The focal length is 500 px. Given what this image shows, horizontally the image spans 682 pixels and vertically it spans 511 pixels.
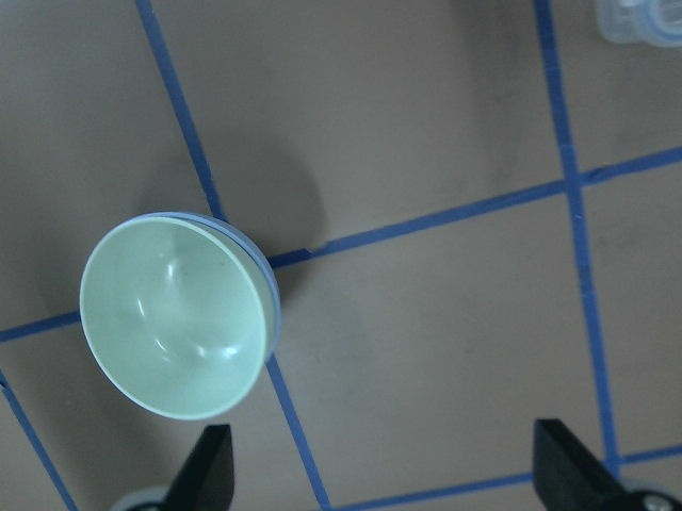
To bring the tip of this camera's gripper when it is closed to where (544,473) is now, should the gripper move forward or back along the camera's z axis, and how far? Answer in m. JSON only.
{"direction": "back", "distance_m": 0.022}

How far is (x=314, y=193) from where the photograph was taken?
352mm

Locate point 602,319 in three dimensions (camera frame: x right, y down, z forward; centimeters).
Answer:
(19.1, 4.6, 36.3)

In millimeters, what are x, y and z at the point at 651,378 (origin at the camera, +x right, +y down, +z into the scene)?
(234, 92, 373)

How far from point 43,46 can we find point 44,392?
0.281 metres

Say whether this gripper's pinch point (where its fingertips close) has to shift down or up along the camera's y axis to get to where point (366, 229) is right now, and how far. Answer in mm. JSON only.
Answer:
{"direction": "up", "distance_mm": 78}

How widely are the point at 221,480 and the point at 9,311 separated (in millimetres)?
365

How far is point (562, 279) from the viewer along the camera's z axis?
356 millimetres

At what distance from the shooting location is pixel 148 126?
348mm

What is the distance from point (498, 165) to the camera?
1.102ft

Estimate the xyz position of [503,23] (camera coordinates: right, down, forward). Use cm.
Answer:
(10.1, -14.6, 30.9)

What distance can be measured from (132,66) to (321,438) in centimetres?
31.8

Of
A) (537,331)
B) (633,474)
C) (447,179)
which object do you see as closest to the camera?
(447,179)

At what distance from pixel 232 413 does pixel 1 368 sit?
8.02 inches

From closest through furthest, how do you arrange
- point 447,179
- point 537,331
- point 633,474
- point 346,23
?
point 346,23 < point 447,179 < point 537,331 < point 633,474

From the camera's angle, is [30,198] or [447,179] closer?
[447,179]

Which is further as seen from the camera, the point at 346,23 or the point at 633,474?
the point at 633,474

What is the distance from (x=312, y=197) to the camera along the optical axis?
35.3 cm

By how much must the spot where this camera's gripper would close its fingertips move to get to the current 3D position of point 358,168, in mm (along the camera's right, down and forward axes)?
(-1, -119, 184)

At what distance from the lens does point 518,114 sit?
32.5 cm

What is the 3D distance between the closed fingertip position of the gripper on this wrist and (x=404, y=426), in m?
0.260

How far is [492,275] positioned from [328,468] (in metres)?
0.216

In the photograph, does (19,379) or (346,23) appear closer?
(346,23)

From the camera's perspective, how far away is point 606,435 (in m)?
0.391

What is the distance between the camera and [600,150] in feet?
1.073

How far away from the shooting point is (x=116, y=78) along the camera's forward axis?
340 millimetres

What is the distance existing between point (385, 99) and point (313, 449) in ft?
0.943
